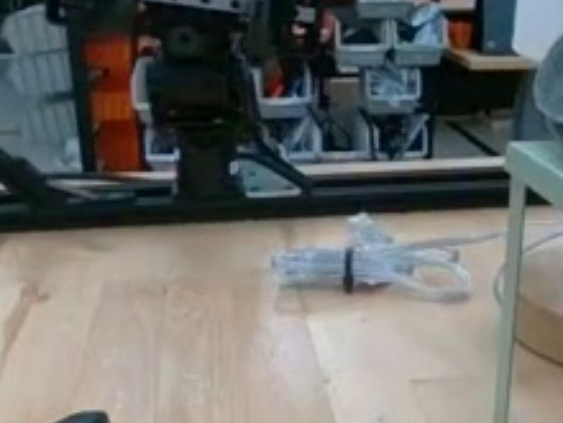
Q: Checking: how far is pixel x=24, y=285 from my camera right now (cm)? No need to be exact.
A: Somewhere near 61 cm.
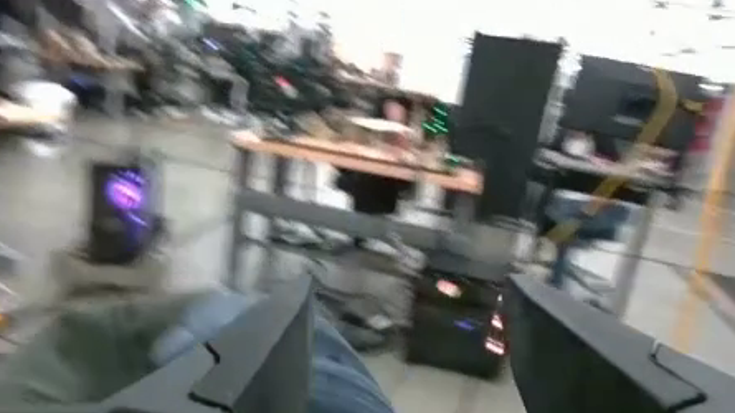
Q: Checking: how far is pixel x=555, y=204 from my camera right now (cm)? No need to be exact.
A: Somewhere near 289 cm.
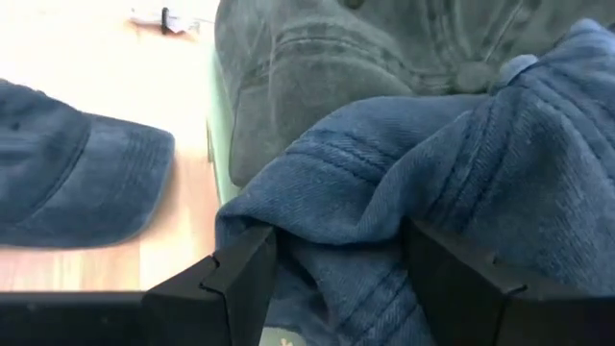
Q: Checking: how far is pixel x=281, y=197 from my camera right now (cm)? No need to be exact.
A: Somewhere near 10 cm.
